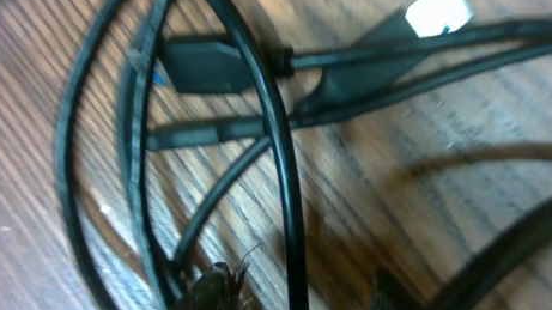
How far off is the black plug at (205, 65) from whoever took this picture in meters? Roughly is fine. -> 0.10
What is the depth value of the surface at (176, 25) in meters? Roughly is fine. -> 0.12
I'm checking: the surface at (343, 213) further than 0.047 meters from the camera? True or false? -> true
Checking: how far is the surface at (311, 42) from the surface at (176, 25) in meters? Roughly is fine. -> 0.04
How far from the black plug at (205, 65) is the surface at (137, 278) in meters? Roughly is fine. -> 0.07
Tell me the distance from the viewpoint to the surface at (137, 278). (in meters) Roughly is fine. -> 0.13
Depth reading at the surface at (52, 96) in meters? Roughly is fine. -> 0.13
